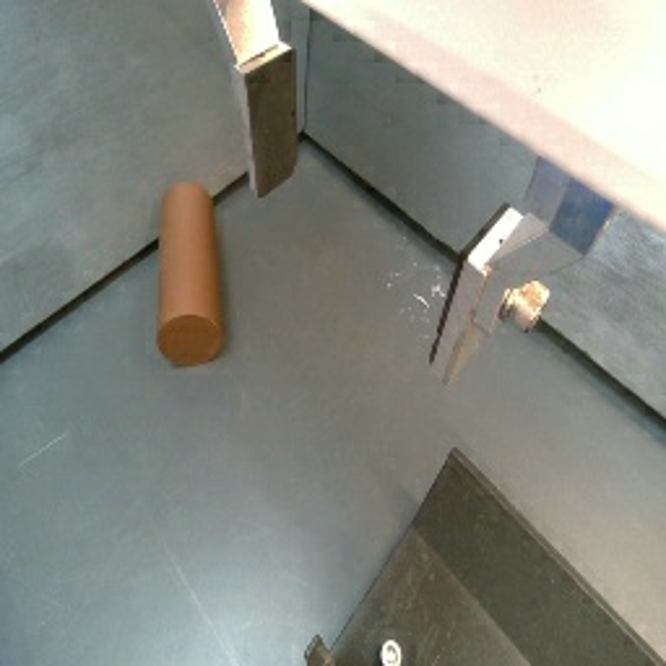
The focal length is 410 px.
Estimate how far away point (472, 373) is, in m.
0.275
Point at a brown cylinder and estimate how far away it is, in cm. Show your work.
Pixel: (191, 308)
Edges: (159, 274), (217, 274)
Apparent size = 217 - 159 = 58 px
Physical size: about 3.7 cm
Depth = focal length * physical size / apparent size = 410 * 3.7 / 58 = 26.2 cm
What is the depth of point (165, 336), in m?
0.253
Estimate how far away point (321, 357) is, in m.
0.281
